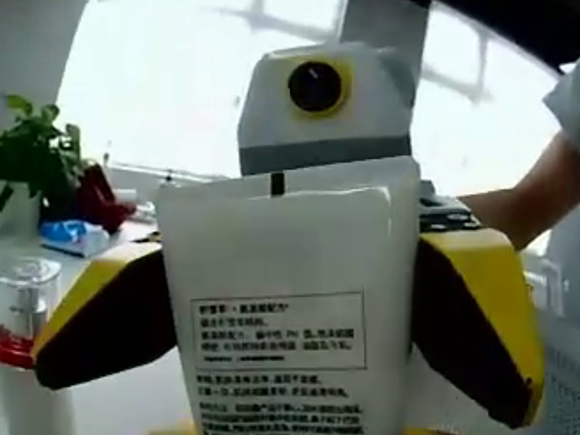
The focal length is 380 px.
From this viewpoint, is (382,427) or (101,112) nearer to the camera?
(382,427)

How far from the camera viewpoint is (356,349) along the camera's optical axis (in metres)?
0.068

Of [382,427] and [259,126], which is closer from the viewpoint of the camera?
[382,427]

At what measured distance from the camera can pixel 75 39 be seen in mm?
2046

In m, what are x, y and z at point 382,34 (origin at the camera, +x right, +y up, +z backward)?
(0.665, 1.360, -2.469)

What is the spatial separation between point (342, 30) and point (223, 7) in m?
0.834

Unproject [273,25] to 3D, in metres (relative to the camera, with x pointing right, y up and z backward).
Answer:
(-0.120, 1.338, -2.365)

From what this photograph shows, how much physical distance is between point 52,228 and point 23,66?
207.7cm

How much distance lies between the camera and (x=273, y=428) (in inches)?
2.80

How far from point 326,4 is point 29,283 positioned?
2.796 meters

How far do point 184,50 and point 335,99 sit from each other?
246.7 cm

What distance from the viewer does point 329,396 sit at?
0.226 ft

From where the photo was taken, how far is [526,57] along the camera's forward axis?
8.764 ft

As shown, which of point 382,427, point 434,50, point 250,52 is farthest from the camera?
point 434,50

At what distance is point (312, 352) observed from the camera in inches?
2.71

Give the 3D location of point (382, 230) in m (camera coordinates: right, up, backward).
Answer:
(0.017, -0.002, -0.068)

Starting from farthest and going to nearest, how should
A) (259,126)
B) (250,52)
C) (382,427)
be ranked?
(250,52)
(259,126)
(382,427)

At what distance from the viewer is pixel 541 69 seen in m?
2.742

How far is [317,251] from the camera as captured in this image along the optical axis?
2.71 inches

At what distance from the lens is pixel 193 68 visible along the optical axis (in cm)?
229.1

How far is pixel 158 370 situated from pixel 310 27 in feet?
8.404

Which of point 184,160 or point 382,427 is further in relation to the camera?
point 184,160

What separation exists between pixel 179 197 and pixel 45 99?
2644mm
